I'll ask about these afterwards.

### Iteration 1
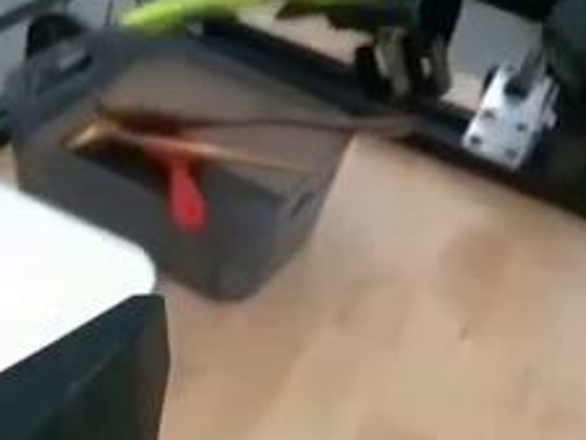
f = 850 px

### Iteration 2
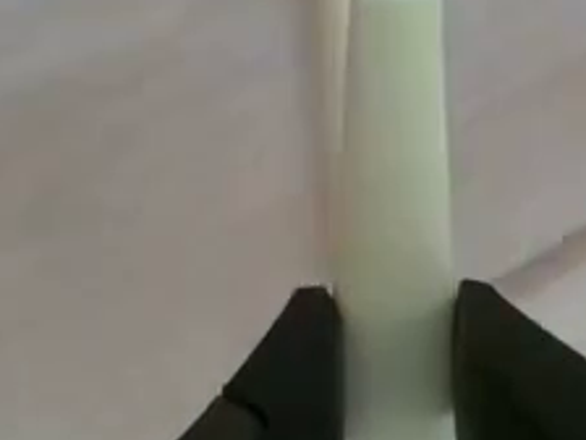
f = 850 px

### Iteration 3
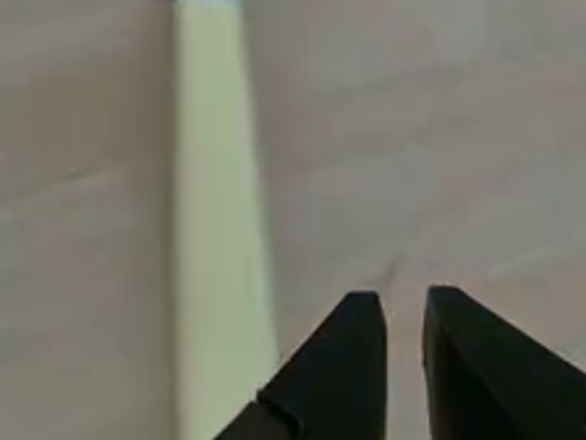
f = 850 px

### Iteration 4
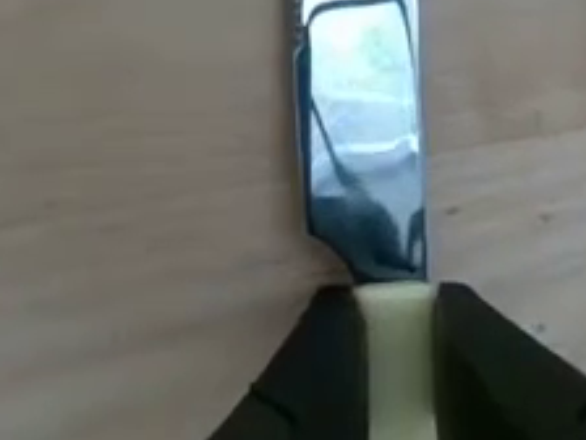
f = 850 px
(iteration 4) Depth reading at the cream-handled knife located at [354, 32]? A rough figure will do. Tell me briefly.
87 mm or so.
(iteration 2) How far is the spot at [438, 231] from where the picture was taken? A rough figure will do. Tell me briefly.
It's 94 mm away.
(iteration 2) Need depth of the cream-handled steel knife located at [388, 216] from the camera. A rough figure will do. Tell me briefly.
Its depth is about 93 mm.
